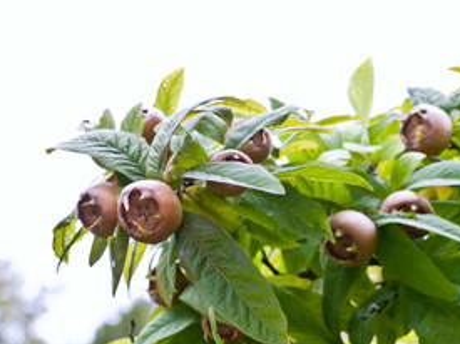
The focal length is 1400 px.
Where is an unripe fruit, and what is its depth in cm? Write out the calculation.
Position in the image: (149, 211)
Opposite edges: (121, 194), (178, 227)
Span in the image = √((178 − 121)² + (227 − 194)²) = 66 px
Physical span ≈ 3.3 cm
Depth = focal length × physical span ÷ span in the image = 1400 × 3.3 ÷ 66 = 70.0 cm
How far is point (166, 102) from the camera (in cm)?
81.2
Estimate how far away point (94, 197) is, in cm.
71.7
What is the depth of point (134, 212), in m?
0.696
